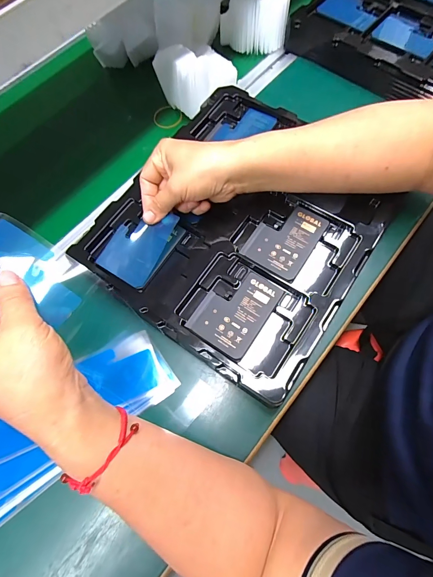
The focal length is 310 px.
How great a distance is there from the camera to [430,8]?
1.587 ft

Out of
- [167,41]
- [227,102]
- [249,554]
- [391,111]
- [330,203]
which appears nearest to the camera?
[249,554]

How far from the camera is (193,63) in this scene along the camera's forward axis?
417 mm

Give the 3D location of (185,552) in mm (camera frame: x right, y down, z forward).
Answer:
(-22, 190, 224)

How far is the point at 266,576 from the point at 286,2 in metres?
0.69

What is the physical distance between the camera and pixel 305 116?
46.6 cm

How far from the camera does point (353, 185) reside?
329mm

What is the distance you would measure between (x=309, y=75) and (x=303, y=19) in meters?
0.09

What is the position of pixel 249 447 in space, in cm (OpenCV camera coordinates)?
(3.2, 15.6, 30.7)

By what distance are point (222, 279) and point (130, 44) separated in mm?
428

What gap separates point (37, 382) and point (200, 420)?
178 mm

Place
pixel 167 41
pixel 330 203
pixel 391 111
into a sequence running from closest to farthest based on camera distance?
pixel 391 111 → pixel 330 203 → pixel 167 41

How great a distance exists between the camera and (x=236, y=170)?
302 mm

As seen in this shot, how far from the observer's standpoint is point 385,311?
1.614 feet

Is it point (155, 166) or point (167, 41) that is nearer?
point (155, 166)

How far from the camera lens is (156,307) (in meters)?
0.33

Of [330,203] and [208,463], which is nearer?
[208,463]

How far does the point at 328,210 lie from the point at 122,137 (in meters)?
0.33

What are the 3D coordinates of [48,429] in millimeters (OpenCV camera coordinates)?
(-101, 85, 187)

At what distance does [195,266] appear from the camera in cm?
34.5

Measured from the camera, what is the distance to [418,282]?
47.2 cm

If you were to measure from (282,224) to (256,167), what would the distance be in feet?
0.26
